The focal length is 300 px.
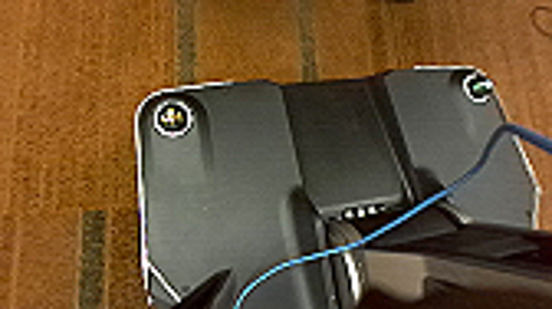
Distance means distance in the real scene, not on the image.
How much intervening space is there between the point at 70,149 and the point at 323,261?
60.9cm

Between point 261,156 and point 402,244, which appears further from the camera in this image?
point 261,156

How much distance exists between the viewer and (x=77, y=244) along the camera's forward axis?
2.102 ft

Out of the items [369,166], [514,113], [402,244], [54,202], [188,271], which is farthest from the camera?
[514,113]

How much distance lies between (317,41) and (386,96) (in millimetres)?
390

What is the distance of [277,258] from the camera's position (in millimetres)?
402

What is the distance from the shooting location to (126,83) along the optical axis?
71.4 cm

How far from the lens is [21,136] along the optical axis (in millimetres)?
655

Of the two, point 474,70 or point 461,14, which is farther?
point 461,14

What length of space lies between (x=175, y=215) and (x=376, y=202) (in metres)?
0.31

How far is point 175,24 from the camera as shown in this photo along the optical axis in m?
0.76

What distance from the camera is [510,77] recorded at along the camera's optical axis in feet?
3.17

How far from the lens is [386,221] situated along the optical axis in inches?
15.40

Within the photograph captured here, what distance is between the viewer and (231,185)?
0.43 meters

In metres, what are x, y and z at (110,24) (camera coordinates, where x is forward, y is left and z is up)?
(0.729, 0.406, 0.319)

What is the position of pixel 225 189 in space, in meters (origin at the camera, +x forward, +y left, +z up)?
(0.426, 0.072, -0.049)

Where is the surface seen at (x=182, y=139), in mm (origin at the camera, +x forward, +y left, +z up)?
(437, 137, 22)

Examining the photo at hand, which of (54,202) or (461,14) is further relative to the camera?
(461,14)

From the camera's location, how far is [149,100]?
0.44 metres

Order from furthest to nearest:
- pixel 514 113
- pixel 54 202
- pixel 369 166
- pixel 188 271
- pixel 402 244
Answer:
pixel 514 113 > pixel 54 202 > pixel 369 166 > pixel 188 271 > pixel 402 244

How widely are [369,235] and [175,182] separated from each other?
0.27 metres

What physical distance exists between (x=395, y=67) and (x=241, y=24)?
0.46 meters

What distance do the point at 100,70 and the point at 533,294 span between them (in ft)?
2.72
